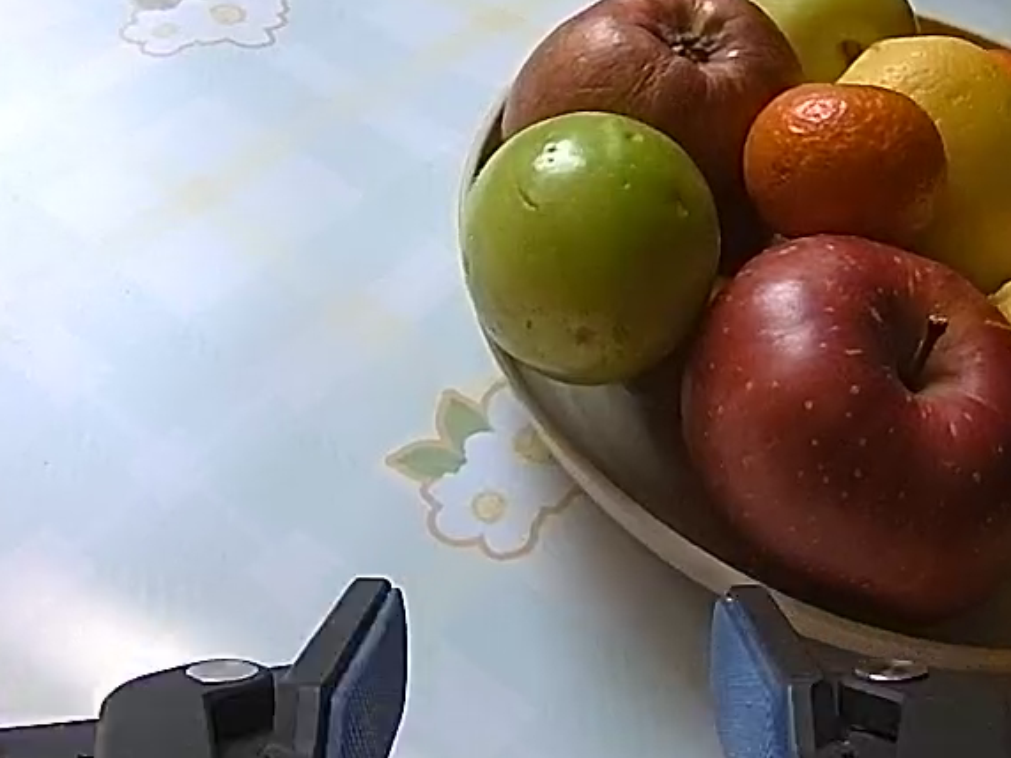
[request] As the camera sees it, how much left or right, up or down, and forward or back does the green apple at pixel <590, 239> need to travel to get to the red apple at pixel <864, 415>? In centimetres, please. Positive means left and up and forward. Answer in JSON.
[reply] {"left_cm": -4.2, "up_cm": -2.7, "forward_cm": -1.6}
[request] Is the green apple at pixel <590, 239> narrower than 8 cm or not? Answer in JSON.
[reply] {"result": true}
